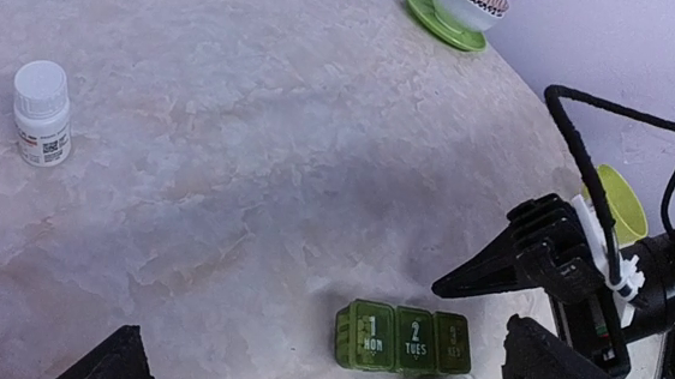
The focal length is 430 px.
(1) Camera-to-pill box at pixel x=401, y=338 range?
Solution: roughly 222 mm
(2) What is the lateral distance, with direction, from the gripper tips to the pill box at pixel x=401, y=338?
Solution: 45 mm right
